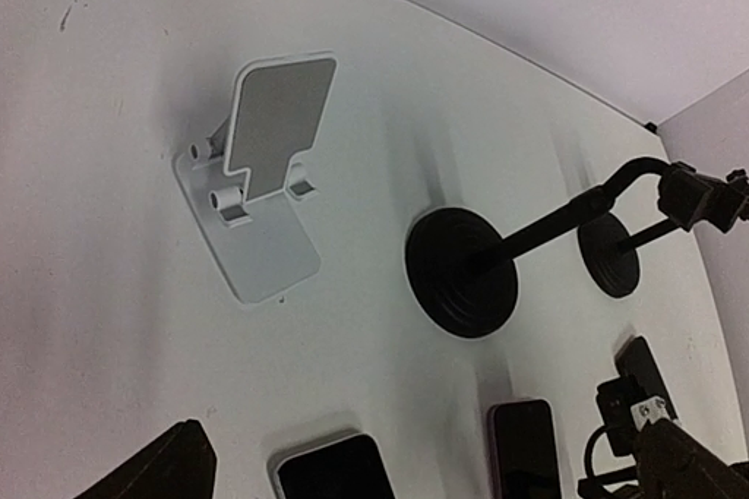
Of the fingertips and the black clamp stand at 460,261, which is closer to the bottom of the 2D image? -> The fingertips are nearer the bottom of the 2D image than the black clamp stand at 460,261.
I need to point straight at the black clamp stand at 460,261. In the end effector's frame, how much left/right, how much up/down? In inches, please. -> It's 1 inch to the right and 5 inches down in the gripper's frame.
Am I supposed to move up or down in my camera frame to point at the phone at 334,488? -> Down, in the image.
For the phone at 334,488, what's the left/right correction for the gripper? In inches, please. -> Roughly 2 inches to the left.
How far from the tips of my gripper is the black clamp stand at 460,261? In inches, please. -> Approximately 12 inches.
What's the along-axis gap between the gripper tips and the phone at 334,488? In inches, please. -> Close to 4 inches.
